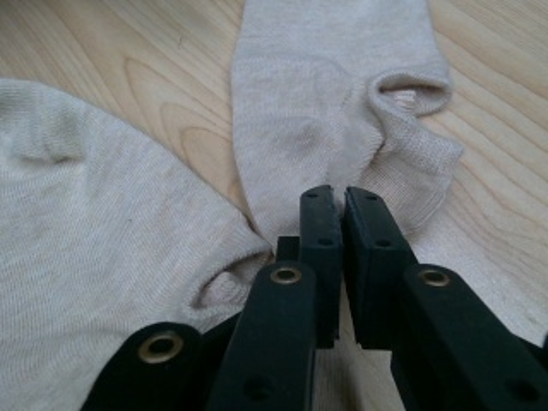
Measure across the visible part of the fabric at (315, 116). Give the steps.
True span ≈ 7.5 cm
Edges: (233, 123), (438, 108)
Span in pixels = sqrt((438 - 233)^2 + (123 - 108)^2) = 206 px
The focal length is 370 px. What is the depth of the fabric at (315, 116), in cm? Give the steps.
Depth = focal length * true span / span in pixels = 370 * 7.5 / 206 = 13.5 cm
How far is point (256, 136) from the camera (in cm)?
11.9
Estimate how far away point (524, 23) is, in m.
0.163
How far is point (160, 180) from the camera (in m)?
0.126
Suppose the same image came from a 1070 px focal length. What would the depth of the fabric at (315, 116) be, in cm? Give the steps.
Depth = focal length * true span / span in pixels = 1070 * 7.5 / 206 = 39.0 cm
